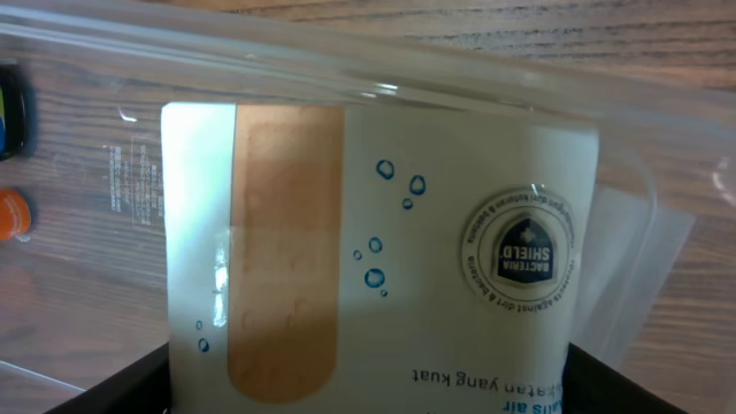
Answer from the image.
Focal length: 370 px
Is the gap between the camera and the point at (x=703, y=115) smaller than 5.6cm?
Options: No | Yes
No

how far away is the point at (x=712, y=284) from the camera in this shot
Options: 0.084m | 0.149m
0.149m

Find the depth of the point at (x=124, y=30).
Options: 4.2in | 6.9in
6.9in

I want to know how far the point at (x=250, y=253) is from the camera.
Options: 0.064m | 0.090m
0.064m

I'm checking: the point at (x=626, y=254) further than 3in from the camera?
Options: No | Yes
Yes

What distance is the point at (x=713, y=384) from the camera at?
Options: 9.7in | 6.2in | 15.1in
6.2in

